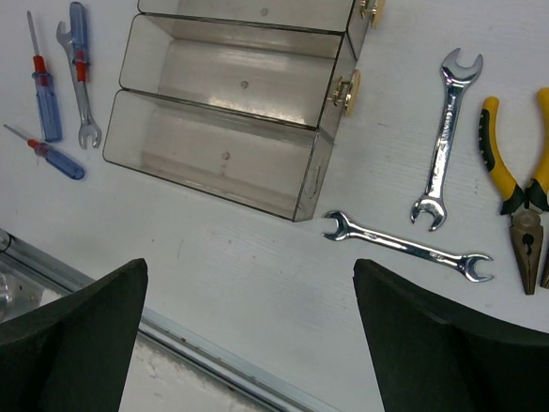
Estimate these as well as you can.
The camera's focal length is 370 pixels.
Operator: A bar sliding in from the left side of the image would reach which one last, the small wrench @ x=80, y=86 or the yellow-and-black pliers @ x=516, y=198?
Options: the yellow-and-black pliers | the small wrench
Robot: the yellow-and-black pliers
Operator: In a horizontally mirrored copy of this shot, the small wrench @ x=80, y=86 sits on which side of the yellow-and-black pliers @ x=516, y=198, right or left?
Options: left | right
Robot: right
Operator: If someone denied that the small wrench @ x=80, y=86 is farther from the camera than the yellow-and-black pliers @ x=516, y=198, would they be right or wrong?
Options: right | wrong
Robot: wrong
Operator: If objects in the photo were listed from top to bottom, which of the yellow-and-black pliers @ x=516, y=198 or the small wrench @ x=80, y=86 would come later?
Options: the yellow-and-black pliers | the small wrench
Robot: the yellow-and-black pliers
Operator: If the camera may only move in a straight line, which of the yellow-and-black pliers @ x=516, y=198 or the small wrench @ x=80, y=86 is the shorter trip to bump?
Options: the small wrench | the yellow-and-black pliers
Robot: the yellow-and-black pliers
